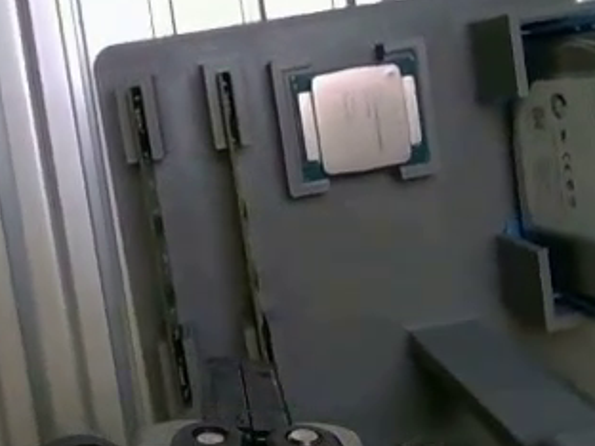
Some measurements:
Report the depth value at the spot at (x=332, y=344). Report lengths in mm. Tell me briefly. The distance between the lens and the spot at (x=332, y=344) is 342 mm.
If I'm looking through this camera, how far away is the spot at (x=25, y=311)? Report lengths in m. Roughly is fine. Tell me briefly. The spot at (x=25, y=311) lies at roughly 0.32 m from the camera.
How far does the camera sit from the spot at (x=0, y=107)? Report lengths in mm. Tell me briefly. In this image, the depth of the spot at (x=0, y=107) is roughly 307 mm.
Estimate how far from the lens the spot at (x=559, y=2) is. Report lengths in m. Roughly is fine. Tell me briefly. In camera coordinates, the spot at (x=559, y=2) has a depth of 0.34 m.
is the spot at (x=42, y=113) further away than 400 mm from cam no
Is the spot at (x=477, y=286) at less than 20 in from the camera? yes
